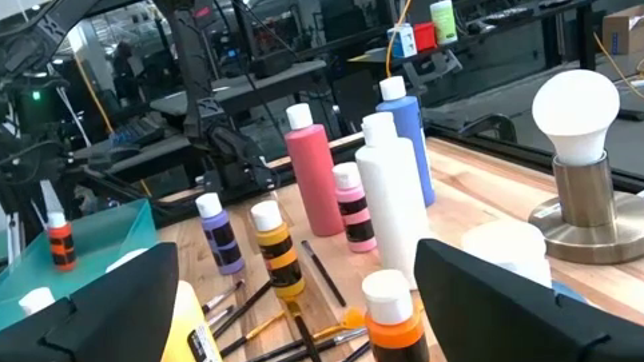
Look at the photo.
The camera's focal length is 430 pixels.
left/right shift for the orange-and-black striped bottle at pixel [274, 235] = Left: 2 mm
delta to the orange bottle at pixel [393, 317] (gripper frame) = Right: 63 mm, down: 104 mm and forward: 109 mm
